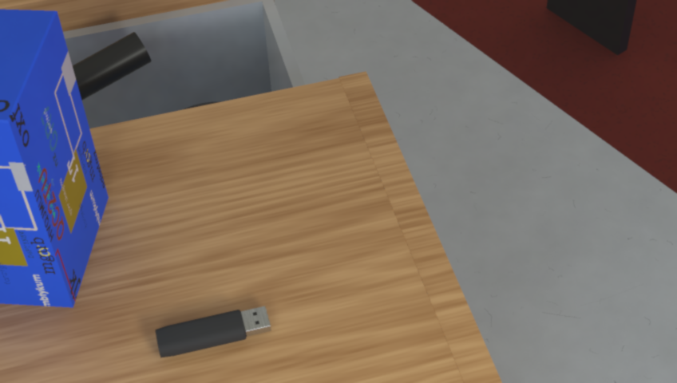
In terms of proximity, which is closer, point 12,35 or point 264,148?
point 12,35

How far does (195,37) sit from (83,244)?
10.63 inches

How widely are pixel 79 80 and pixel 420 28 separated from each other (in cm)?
60.1

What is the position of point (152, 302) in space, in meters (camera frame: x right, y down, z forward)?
(-0.090, 0.053, 0.533)

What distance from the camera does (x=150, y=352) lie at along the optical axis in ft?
1.68

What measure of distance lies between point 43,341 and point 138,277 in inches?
2.16

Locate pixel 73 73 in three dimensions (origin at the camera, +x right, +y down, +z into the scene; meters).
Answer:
(-0.123, -0.055, 0.516)

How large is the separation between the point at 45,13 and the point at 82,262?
125mm

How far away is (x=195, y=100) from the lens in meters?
0.82

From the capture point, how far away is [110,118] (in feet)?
2.65

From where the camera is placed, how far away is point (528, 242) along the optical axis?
1013mm

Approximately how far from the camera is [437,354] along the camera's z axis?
0.51 metres

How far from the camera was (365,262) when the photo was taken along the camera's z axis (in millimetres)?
545

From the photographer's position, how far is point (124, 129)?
61.6 cm

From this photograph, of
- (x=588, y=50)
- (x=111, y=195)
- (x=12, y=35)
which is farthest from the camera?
(x=588, y=50)

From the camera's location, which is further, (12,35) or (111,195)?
(111,195)

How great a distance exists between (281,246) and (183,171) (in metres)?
0.08

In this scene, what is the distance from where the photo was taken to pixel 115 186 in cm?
58.7

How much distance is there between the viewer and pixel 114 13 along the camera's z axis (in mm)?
754

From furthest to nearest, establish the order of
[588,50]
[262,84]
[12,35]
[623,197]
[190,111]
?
[588,50] > [623,197] > [262,84] > [190,111] > [12,35]

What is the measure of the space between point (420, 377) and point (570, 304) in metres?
0.49

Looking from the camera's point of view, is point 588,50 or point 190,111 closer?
point 190,111

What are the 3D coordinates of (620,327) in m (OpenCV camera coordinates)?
(0.240, 0.116, 0.945)
